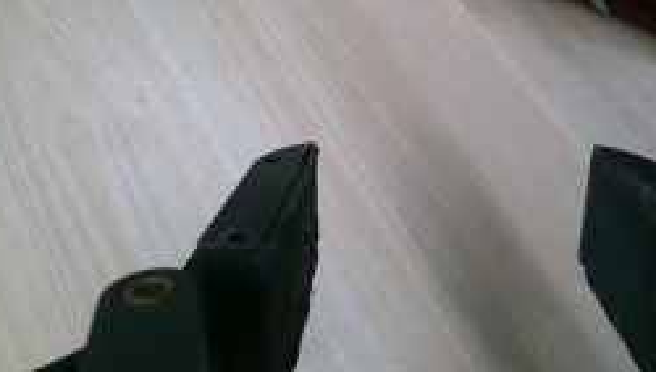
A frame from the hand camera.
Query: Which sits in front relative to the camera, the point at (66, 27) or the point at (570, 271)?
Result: The point at (570, 271).
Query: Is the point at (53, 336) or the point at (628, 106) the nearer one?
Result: It's the point at (628, 106).
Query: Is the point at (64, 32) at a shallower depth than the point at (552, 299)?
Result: No.
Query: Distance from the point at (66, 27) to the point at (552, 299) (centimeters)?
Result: Estimated: 16.4 centimeters.
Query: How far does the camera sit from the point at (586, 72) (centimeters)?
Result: That's 14.3 centimeters.
